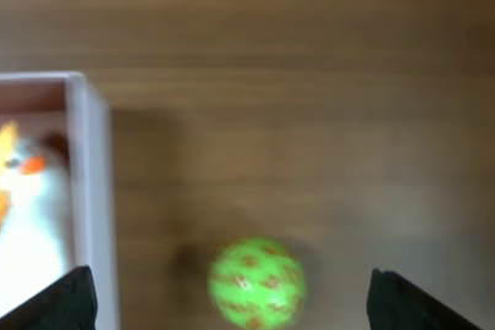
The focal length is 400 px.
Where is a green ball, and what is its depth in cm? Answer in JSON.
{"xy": [258, 278], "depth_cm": 26.3}
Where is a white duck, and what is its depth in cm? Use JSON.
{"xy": [27, 259], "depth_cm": 23.4}
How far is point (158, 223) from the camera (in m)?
0.319
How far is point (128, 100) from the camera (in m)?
0.329
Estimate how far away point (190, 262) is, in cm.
31.8
